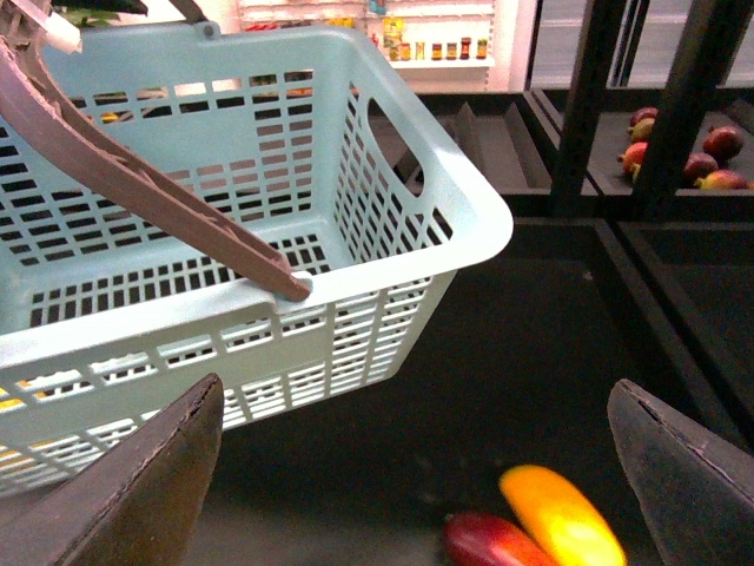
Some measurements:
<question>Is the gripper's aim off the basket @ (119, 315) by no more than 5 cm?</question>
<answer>No.</answer>
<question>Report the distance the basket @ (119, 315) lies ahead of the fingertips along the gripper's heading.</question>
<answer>0.077 m.</answer>
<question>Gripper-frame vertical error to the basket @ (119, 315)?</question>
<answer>0.031 m down.</answer>
